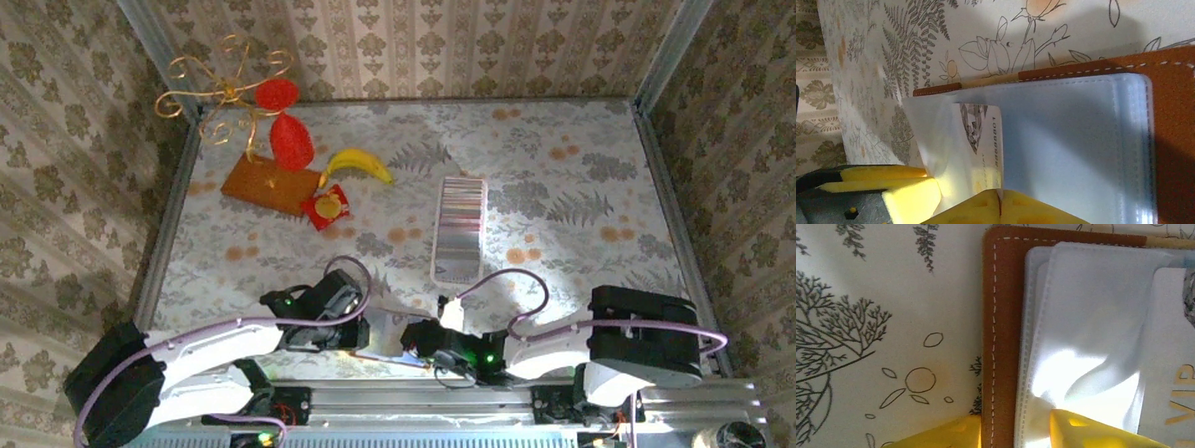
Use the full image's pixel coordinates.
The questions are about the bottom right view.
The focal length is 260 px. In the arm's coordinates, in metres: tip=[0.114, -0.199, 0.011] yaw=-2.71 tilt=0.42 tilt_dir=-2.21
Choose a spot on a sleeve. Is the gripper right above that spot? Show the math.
Sleeve: pixel (1191, 382)
Where the gripper would land: (1018, 423)
Error right in the picture ~ 0.071 m
Error up in the picture ~ 0.008 m
Picture right, in the arm's axes = (cos(yaw), sin(yaw)) = (cos(-2.71), sin(-2.71)) = (-0.908, -0.418)
Picture up, in the arm's axes = (-sin(yaw), cos(yaw)) = (0.418, -0.908)
Move = error right * picture right + error up * picture up = 0.071 * (-0.908, -0.418) + 0.008 * (0.418, -0.908) = (-0.061, -0.037) m
Goal = tip + move = (0.114, -0.199) + (-0.061, -0.037) = (0.053, -0.236) m
Length of the move = sqrt((-0.061)**2 + (-0.037)**2) = 0.071 m
Lined up (within 0.02 m)? 0.071 >= 0.02, so no
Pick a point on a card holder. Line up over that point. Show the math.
Card holder: pixel (997, 335)
Where the gripper would land: (1018, 423)
Error right in the picture ~ -0.006 m
Error up in the picture ~ 0.033 m
Picture right, in the arm's axes = (cos(yaw), sin(yaw)) = (cos(-2.71), sin(-2.71)) = (-0.908, -0.418)
Picture up, in the arm's axes = (-sin(yaw), cos(yaw)) = (0.418, -0.908)
Move = error right * picture right + error up * picture up = -0.006 * (-0.908, -0.418) + 0.033 * (0.418, -0.908) = (0.019, -0.027) m
Goal = tip + move = (0.114, -0.199) + (0.019, -0.027) = (0.133, -0.226) m
Length of the move = sqrt(0.019**2 + (-0.027)**2) = 0.033 m
Lined up already (within 0.02 m)? 0.033 >= 0.02, so no
